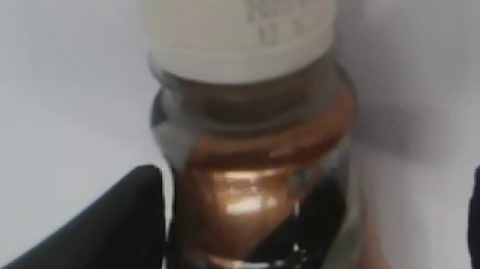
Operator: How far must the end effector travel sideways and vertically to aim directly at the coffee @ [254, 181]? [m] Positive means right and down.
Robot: [-0.011, -0.018]
